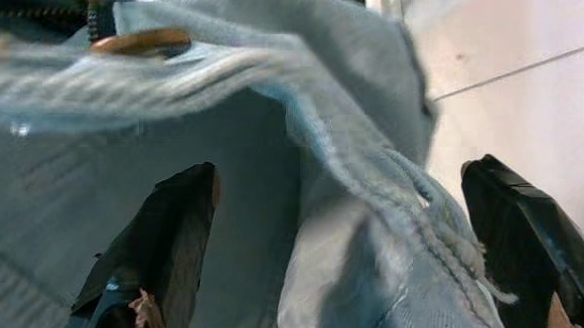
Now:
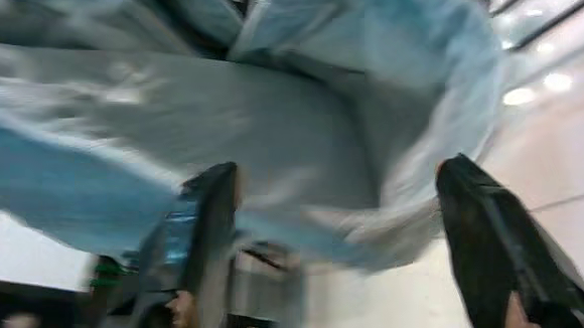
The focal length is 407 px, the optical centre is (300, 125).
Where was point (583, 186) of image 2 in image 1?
[538, 53]
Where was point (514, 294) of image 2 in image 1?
on the gripper
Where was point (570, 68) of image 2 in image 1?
out of view
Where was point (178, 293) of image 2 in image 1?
on the gripper
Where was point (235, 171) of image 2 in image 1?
on the gripper
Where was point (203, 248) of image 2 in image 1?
on the gripper
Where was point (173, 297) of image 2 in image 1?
on the gripper
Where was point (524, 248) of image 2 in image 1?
on the gripper
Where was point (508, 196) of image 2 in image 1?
on the gripper
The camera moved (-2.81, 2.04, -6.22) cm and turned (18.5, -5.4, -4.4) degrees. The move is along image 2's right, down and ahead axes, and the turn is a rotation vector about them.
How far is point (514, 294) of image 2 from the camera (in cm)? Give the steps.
In image 1: it moves with the camera, so can't triangulate
Depth ≈ 6.8 cm
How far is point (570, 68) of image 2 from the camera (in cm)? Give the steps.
In image 1: out of view, so can't triangulate
Depth ≈ 78.3 cm
